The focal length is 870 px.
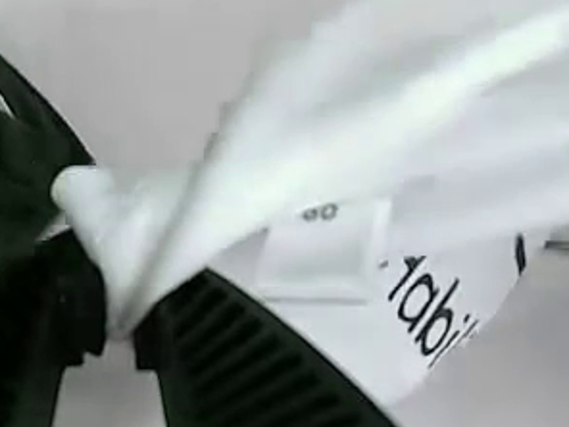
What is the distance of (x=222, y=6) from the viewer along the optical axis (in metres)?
0.291

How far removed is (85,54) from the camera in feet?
0.961

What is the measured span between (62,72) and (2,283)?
191mm

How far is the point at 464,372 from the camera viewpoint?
0.994 ft

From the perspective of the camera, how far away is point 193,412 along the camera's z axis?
99 mm

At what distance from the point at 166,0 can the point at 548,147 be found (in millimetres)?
165

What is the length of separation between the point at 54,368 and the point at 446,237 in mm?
81

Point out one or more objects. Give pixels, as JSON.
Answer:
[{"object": "white shirt", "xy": [466, 95]}]

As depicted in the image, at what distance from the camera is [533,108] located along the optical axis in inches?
6.27

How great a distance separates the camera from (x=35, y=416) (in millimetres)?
102

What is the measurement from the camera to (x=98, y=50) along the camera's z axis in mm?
293

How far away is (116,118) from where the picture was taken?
29.5cm

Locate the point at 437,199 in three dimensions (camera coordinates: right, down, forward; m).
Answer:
(0.027, -0.003, 0.162)

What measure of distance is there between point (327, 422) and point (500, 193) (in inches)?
3.17

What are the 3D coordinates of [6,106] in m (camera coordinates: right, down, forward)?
(-0.090, -0.034, 0.274)
